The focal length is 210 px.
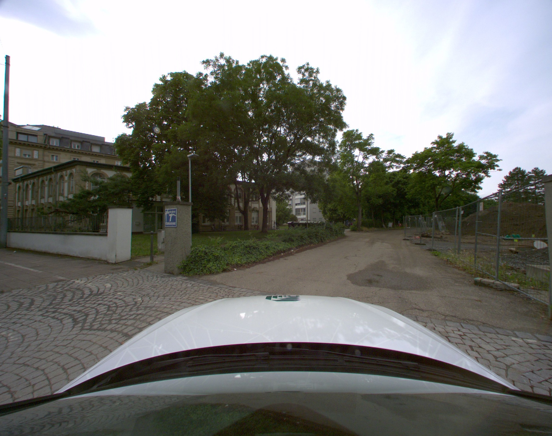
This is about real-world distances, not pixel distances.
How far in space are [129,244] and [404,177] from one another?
135 ft

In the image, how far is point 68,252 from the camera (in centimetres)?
863

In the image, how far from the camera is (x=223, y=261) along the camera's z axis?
236 inches

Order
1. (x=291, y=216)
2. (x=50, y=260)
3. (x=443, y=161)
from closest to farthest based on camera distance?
(x=50, y=260)
(x=443, y=161)
(x=291, y=216)

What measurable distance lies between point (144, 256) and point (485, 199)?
36.3ft

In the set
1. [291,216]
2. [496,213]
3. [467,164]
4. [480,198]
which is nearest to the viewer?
[496,213]

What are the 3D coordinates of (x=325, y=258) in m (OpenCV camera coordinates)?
(1.77, 1.59, 7.93)

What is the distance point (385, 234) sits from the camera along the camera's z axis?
2363cm

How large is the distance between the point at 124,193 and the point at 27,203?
23.8 metres

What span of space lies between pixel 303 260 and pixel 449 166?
24670 mm

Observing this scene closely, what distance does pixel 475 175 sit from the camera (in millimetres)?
21308

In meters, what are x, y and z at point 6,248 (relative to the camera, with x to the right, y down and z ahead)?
(-15.78, 1.81, 11.92)

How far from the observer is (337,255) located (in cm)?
874

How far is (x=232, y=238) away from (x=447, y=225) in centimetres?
1244

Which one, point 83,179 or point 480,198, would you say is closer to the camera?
point 480,198

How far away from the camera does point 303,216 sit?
207 ft

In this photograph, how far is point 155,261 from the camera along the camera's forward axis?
6759 mm

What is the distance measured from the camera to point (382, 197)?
103 ft

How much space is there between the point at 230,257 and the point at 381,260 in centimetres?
542

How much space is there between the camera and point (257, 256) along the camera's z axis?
7.21 m

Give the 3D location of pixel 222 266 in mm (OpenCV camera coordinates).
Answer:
(-1628, 1375, 5821)
